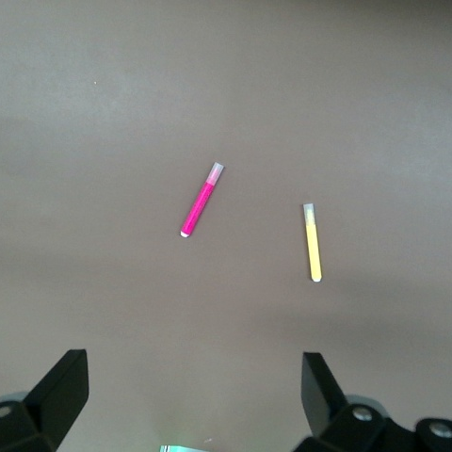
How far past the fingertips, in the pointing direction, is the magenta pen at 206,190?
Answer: That'd be 17.4 in.
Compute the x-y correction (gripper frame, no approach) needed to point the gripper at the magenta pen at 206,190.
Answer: You'd move 0.4 in left and 2.7 in up.
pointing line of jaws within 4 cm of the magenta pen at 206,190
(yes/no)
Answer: No
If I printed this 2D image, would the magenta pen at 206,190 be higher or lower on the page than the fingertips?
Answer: In the 2D image, the magenta pen at 206,190 appears higher than the fingertips.
